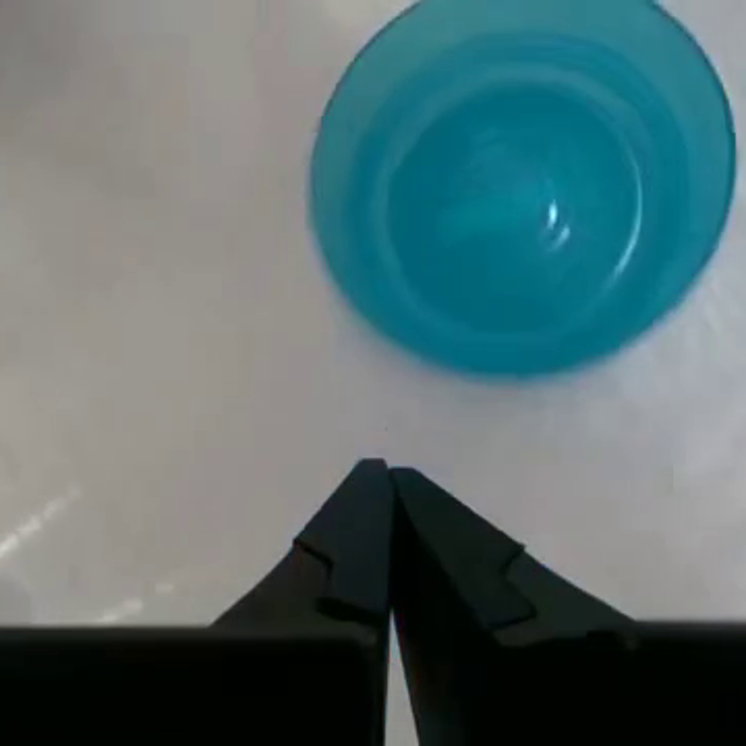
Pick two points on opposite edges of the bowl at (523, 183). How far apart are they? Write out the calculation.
Real size ≈ 14.5 cm
Opposite edges: (309, 188), (732, 188)
Size in pixels = 732 − 309 = 423 px
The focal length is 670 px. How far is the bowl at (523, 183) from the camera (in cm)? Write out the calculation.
Depth = focal length × real size ÷ size in pixels = 670 × 14.5 ÷ 423 = 23.0 cm
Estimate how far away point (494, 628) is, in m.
0.056
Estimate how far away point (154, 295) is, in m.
0.279
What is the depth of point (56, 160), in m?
0.295
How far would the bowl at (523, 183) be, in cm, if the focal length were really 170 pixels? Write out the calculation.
Depth = focal length × real size ÷ size in pixels = 170 × 14.5 ÷ 423 = 5.8 cm
